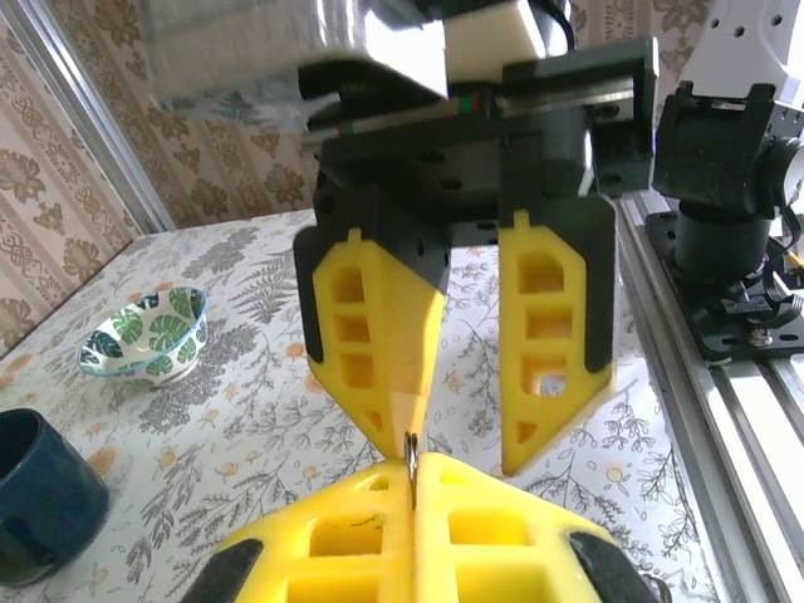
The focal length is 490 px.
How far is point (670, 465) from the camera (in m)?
0.288
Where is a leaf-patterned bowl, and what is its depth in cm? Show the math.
Pixel: (152, 325)
Edges: (88, 337), (206, 337)
Apparent size = 206 - 88 = 118 px
Real size ~ 11.5 cm
Depth = focal length * real size / apparent size = 490 * 11.5 / 118 = 47.8 cm
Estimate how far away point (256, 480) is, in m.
0.352
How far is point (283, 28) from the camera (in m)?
0.067
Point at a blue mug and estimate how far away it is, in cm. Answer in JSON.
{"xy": [54, 499], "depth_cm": 31.6}
